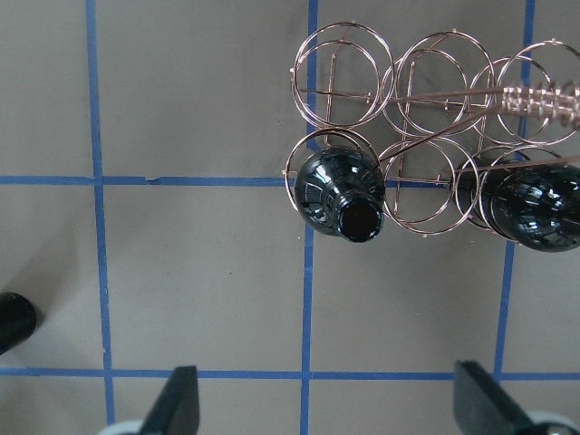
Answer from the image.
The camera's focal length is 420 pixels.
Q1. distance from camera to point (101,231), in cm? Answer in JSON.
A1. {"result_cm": 48.8}

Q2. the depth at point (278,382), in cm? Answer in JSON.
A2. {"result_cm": 51.8}

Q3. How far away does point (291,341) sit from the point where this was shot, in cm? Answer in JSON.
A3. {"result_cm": 51.0}

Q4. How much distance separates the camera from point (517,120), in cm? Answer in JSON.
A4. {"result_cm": 47.2}

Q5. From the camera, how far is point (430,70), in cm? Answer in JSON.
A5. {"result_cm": 46.3}

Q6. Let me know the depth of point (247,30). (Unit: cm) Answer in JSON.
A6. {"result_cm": 45.4}

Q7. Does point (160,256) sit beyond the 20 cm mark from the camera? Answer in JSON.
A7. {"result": true}

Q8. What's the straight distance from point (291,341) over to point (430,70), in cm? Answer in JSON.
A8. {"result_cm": 35.3}

